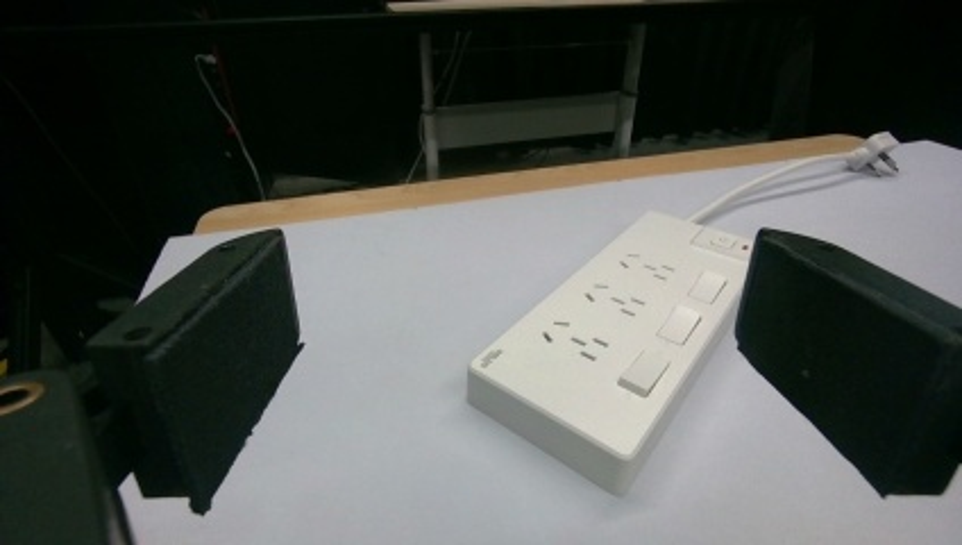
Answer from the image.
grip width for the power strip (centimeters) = 9
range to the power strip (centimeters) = 24
